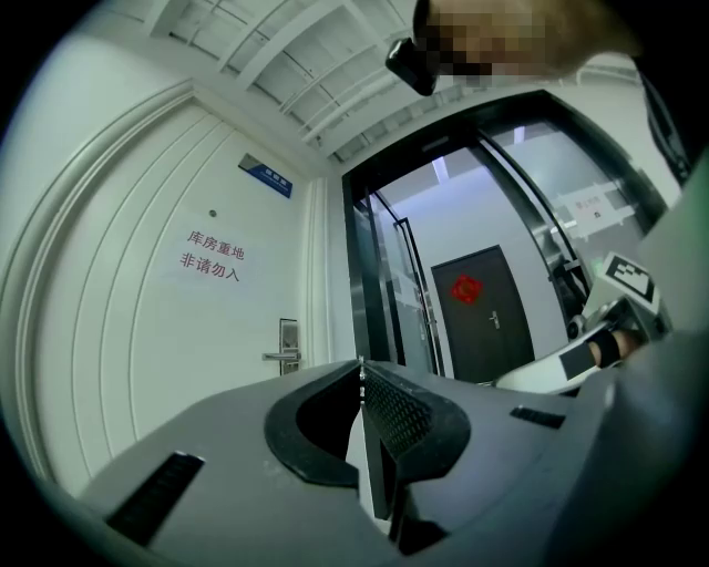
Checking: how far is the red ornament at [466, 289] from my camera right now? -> Approximately 2.84 metres
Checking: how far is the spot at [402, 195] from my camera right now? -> Approximately 3.86 metres
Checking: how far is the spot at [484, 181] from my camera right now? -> Approximately 3.01 metres
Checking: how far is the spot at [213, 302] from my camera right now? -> Approximately 0.38 metres
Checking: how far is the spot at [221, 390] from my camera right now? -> Approximately 0.32 metres
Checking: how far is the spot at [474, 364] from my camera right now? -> Approximately 2.42 metres
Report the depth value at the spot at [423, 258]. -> Approximately 3.39 metres
